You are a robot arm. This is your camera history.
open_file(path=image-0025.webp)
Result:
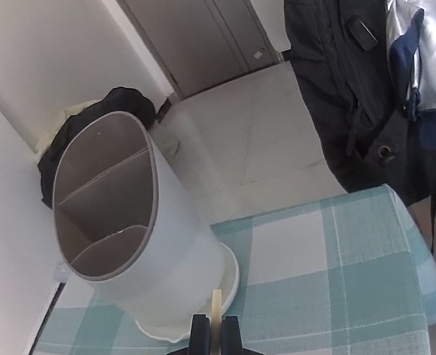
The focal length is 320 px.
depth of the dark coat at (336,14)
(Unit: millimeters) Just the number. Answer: 274
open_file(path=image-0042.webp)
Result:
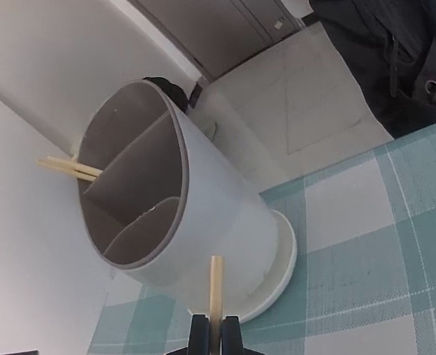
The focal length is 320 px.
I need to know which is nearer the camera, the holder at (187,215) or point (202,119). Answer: holder at (187,215)
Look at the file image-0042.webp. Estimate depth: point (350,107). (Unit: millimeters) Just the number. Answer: 1079
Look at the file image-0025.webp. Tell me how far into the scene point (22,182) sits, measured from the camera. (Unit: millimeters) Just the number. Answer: 1111
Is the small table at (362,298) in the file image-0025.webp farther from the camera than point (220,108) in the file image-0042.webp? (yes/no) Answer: no
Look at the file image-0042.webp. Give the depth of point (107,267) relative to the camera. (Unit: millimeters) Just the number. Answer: 1188
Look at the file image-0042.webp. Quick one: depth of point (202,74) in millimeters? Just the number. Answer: 2506
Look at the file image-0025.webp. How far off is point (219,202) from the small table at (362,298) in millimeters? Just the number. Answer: 960
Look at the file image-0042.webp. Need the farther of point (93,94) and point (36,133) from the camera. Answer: point (93,94)
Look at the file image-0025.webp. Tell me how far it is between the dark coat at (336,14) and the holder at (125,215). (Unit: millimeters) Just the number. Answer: 278
